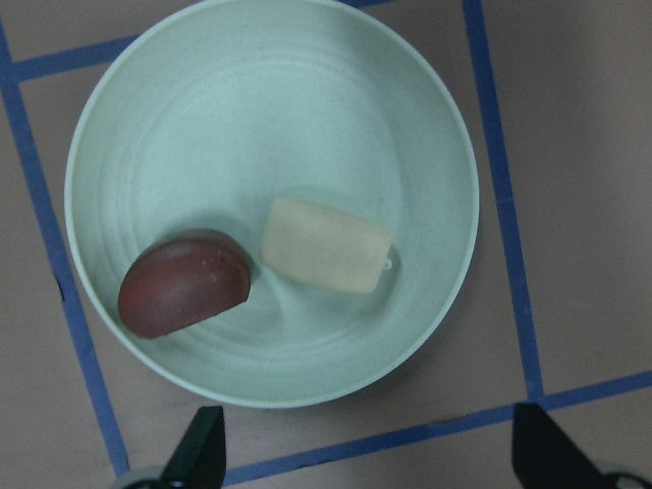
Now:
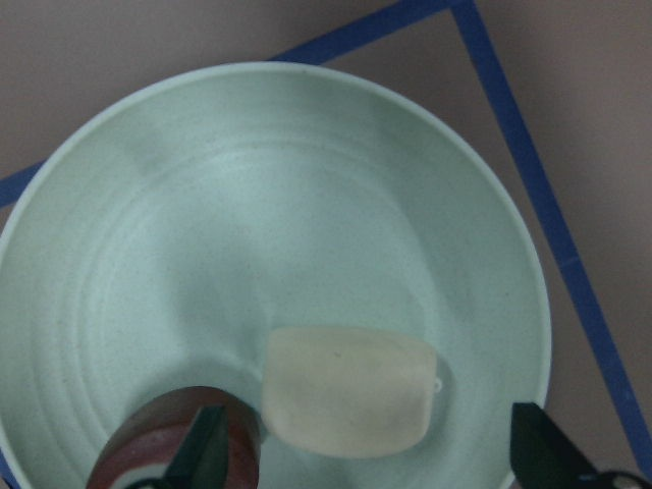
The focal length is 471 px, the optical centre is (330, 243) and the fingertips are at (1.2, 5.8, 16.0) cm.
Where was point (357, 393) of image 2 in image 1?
[331, 245]
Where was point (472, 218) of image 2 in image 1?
[439, 147]
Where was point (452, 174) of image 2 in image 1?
[432, 111]
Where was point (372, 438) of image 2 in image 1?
[335, 275]
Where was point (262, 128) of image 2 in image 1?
[301, 47]
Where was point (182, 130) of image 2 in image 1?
[243, 35]
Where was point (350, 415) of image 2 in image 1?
[323, 255]
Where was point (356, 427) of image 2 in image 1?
[325, 264]
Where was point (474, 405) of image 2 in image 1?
[411, 288]
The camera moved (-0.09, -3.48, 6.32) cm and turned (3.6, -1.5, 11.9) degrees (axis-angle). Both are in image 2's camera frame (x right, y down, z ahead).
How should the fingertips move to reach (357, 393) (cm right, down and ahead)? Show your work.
In image 1: (331, 245)
Lens distortion: small
Without the rotation = (331, 245) rotated by (-3.6, 1.5, -11.9) degrees = (347, 273)
Shift in y = 273 - 393 = -120 px
Pixels from centre = 273 - 243 = 30 px
Depth = (focal length * move down - pixels from centre * move ahead) / shift = (471 * (-3.48) - 30 * 6.32) / (-120) = (-1639.08 - 189.6) / (-120) = -1828.68 / (-120) = 15.2 cm
Right of the camera = (x - centre x) * depth / focal length = (357 - 330) * 15.2 / 471 = 0.9 cm
Down from the camera = (y - centre y) * depth / focal length = (393 - 243) * 15.2 / 471 = 4.8 cm
From the fingertips = (right, down, depth) - fingertips = (0.9, 4.8, 15.2) - (1.2, 5.8, 16.0) = (-0.3, -1.0, -0.8) cm
Would the fingertips close on that exact spot? maybe
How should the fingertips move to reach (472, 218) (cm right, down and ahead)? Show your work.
In image 1: (439, 147)
Lens distortion: small
Without the rotation = (439, 147) rotated by (-3.6, 1.5, -11.9) degrees = (432, 155)
Shift in y = 155 - 218 = -63 px
Pixels from centre = 155 - 243 = -88 px
Depth = (focal length * move down - pixels from centre * move ahead) / shift = (471 * (-3.48) - (-88) * 6.32) / (-63) = (-1639.08 - (-556.16)) / (-63) = -1082.92 / (-63) = 17.2 cm
Right of the camera = (x - centre x) * depth / focal length = (472 - 330) * 17.2 / 471 = 5.2 cm
Down from the camera = (y - centre y) * depth / focal length = (218 - 243) * 17.2 / 471 = -0.9 cm
From the fingertips = (right, down, depth) - fingertips = (5.2, -0.9, 17.2) - (1.2, 5.8, 16.0) = (4.0, -6.7, 1.2) cm
Would the fingertips close on that exact spot? no
